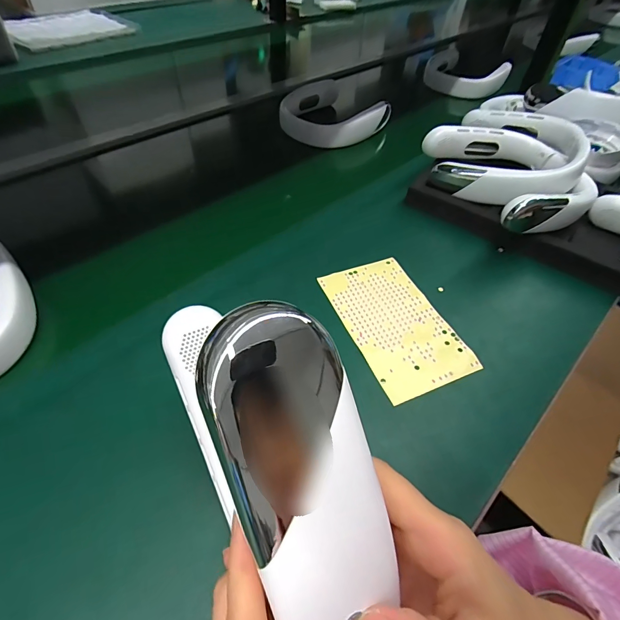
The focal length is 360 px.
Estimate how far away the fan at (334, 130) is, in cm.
75.8
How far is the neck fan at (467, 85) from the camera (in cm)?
94.2
